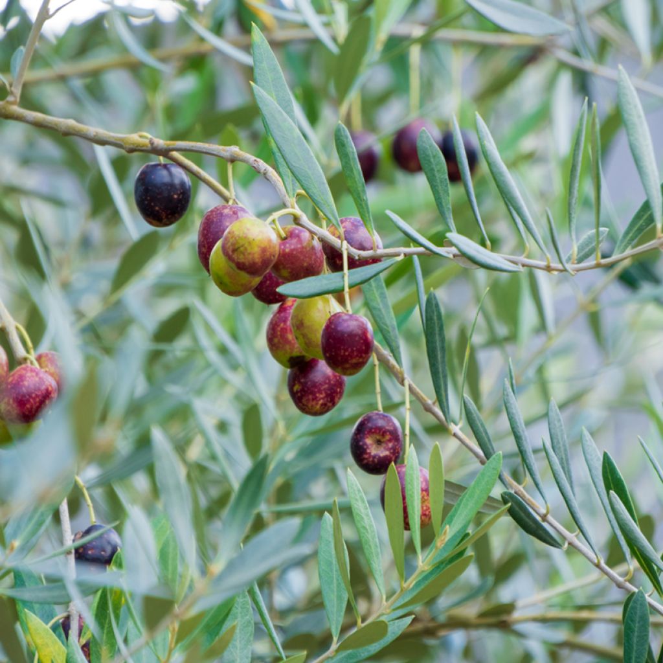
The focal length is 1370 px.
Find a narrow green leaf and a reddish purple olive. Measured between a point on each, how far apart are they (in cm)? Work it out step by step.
Narrow green leaf: at (275, 90), depth: about 37.3 cm
Reddish purple olive: at (216, 228), depth: about 36.5 cm
Difference across the image: about 4.1 cm
Depth difference = 37.3 - 36.5 = 0.8 cm
Straight-line distance = sqrt(difference across the image^2 + depth difference^2) = sqrt(4.1^2 + 0.8^2) = 4.2 cm
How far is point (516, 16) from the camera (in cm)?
45.6
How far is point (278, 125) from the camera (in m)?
0.35
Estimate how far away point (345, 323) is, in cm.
34.8
